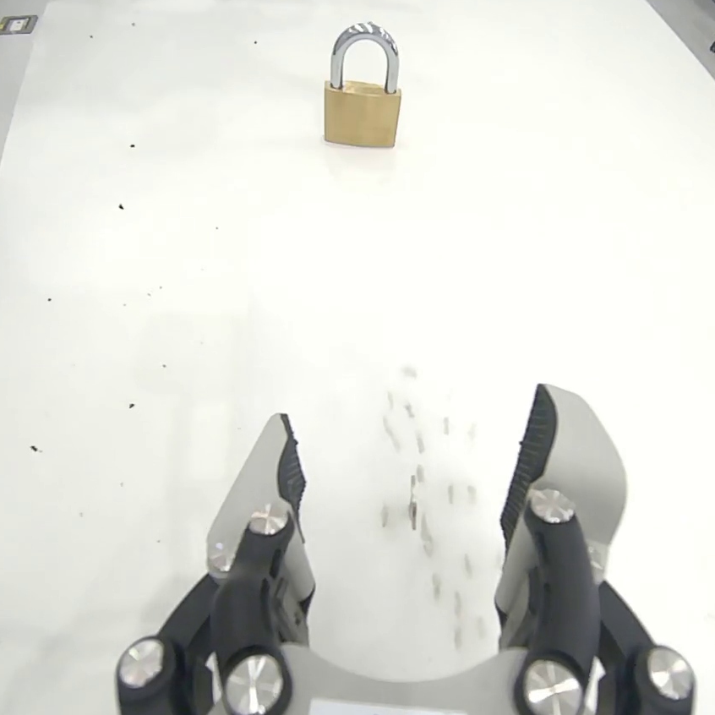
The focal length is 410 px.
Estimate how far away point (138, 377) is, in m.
0.18
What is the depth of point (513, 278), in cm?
23.3
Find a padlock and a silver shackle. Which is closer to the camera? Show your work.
Padlock: at (358, 110), depth: about 23.5 cm
Silver shackle: at (366, 30), depth: about 20.2 cm
Comparison: 20.2 < 23.5
Closer to the camera: silver shackle
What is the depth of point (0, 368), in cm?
17.0
